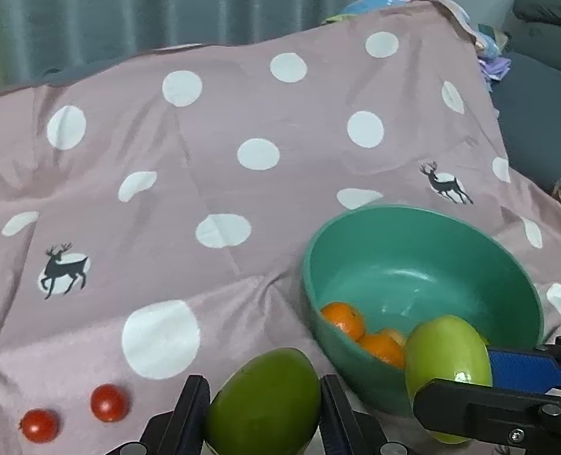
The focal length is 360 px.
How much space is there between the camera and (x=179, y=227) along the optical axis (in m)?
0.428

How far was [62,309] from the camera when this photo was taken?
0.302 meters

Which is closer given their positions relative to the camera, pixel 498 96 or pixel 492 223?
pixel 492 223

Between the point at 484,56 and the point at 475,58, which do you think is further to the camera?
the point at 484,56

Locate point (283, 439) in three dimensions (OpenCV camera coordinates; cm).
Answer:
(0.1, 5.8, 8.6)

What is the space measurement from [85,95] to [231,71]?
0.255 metres

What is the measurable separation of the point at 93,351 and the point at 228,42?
94.9 centimetres

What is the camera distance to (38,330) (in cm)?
26.7

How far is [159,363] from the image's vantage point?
10.44 inches

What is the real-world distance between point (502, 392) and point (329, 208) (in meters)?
0.398

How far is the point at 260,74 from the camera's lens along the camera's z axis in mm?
610

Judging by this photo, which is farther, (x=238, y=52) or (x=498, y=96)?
(x=498, y=96)

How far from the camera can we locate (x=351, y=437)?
0.250 ft

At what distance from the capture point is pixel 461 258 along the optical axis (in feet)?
1.087

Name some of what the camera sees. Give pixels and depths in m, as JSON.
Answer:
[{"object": "darker mango", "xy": [264, 414], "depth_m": 0.088}]

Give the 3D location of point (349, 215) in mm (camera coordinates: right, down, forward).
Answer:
(63, -12, 323)

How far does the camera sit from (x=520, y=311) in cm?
25.7

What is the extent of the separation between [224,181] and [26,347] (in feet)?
1.166
